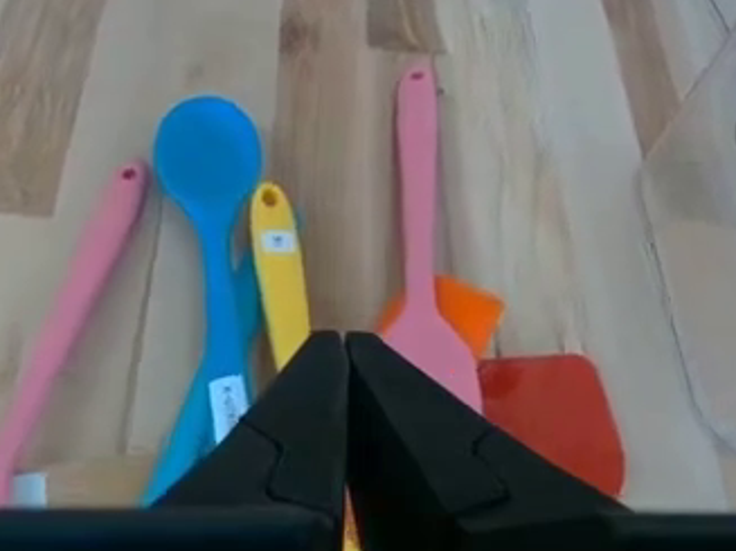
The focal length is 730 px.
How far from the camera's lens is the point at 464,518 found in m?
0.060

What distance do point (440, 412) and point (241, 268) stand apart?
0.208m

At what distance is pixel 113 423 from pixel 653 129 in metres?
0.287

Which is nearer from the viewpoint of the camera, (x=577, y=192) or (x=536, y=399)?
(x=536, y=399)

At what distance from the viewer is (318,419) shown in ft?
0.245

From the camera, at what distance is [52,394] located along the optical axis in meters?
0.249

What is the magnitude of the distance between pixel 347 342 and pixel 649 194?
28.3 centimetres

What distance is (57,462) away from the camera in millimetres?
240

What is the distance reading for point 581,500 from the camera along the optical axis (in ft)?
0.209

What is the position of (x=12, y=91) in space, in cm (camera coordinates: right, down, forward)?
(-15.8, -8.2, 30.5)

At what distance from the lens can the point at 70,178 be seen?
0.954ft

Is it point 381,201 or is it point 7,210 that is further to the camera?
point 381,201

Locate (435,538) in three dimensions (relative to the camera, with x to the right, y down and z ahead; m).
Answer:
(0.005, 0.022, 0.065)

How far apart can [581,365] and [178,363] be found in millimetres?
153

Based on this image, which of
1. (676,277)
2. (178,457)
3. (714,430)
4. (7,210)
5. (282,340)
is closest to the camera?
(178,457)

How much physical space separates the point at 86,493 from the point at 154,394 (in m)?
0.041

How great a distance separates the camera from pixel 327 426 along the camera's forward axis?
7.4 centimetres

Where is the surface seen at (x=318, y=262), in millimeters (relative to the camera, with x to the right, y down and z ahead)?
(-21, -6, 298)

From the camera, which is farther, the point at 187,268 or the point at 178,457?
the point at 187,268

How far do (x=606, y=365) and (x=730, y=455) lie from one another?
5.4cm

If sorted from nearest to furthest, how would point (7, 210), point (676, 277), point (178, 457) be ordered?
point (178, 457) → point (7, 210) → point (676, 277)

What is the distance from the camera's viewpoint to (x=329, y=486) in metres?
0.062

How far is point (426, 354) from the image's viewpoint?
0.854 ft
